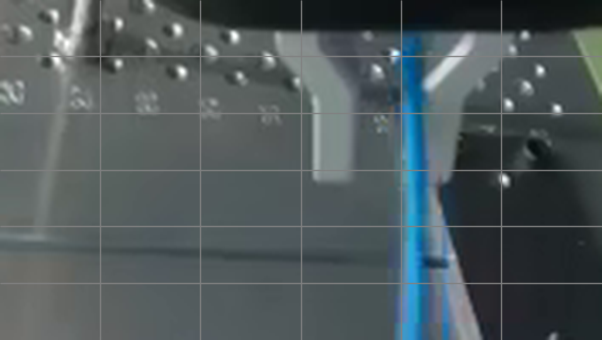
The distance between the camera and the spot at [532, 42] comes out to 16 inches.
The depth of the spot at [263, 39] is 14 inches.
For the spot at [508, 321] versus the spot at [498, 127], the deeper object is the spot at [498, 127].
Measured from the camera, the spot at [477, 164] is 13 inches away.
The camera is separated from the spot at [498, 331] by 12 inches.
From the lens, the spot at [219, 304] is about 11 inches away.
